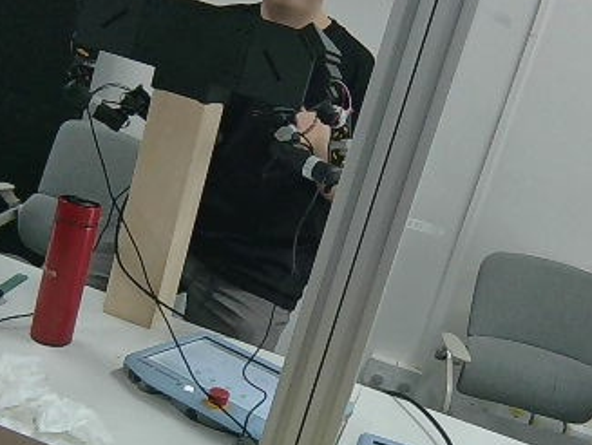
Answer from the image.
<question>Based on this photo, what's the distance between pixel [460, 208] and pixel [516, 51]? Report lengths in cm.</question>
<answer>Approximately 49 cm.</answer>
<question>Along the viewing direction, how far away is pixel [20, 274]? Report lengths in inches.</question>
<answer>The camera is 59 in from pixel [20, 274].</answer>
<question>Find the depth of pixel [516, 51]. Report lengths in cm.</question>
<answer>Pixel [516, 51] sits about 246 cm away.</answer>
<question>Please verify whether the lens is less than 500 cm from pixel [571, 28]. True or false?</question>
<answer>true</answer>
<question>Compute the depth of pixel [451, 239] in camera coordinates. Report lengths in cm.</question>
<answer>Maybe 259 cm.</answer>
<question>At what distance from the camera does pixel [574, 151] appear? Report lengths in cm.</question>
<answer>Close to 248 cm.</answer>
